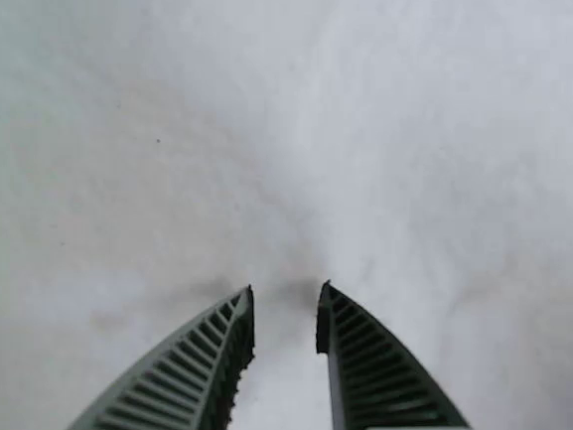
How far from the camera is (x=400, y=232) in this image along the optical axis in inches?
5.02

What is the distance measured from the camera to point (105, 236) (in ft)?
0.412

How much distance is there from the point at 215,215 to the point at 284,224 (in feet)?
0.064

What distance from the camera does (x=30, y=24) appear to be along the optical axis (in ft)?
0.389

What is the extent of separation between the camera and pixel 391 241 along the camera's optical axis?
0.128 metres

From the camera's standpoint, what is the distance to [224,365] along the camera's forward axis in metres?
0.095

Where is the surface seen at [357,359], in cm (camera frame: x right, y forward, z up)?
(1.5, 9.6, -3.1)

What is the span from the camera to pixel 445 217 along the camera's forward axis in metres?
0.127

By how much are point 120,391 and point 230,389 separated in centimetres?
2.5

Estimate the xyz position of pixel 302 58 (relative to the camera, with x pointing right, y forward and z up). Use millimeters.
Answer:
(4, 121, 42)

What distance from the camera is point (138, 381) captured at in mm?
85

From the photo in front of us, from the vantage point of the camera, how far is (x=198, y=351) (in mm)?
97

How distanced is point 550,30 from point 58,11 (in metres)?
0.130

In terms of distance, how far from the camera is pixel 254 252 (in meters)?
0.127

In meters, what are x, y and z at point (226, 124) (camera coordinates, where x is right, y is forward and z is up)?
(-0.016, 0.123, 0.025)

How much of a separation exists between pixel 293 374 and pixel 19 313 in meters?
0.081

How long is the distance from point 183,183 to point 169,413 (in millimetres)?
63

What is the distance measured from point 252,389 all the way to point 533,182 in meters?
0.100
